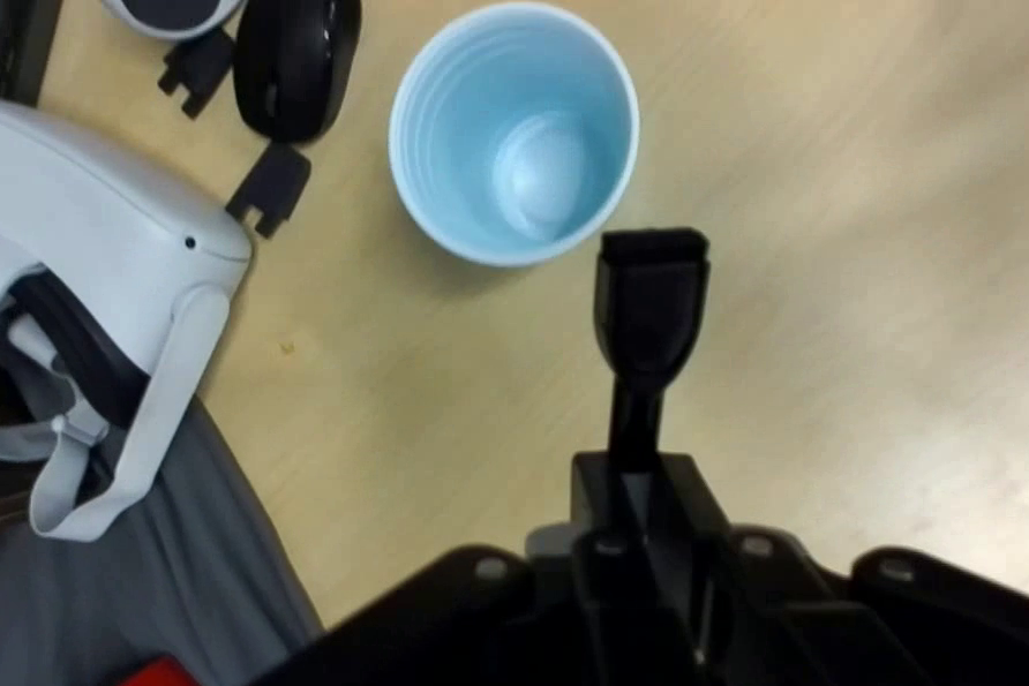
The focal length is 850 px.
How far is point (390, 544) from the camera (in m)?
0.479
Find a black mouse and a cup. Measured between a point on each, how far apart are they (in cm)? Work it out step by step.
Black mouse: at (299, 32), depth ≈ 42.2 cm
Cup: at (513, 119), depth ≈ 41.0 cm
Offset in the image plane ≈ 11.6 cm
Depth offset = 42.2 - 41.0 = 1.2 cm
Straight-line distance = √(offset in the image plane² + depth offset²) = √(11.6² + 1.2²) = 11.7 cm
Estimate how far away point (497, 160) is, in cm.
42.4
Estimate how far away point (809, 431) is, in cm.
42.0
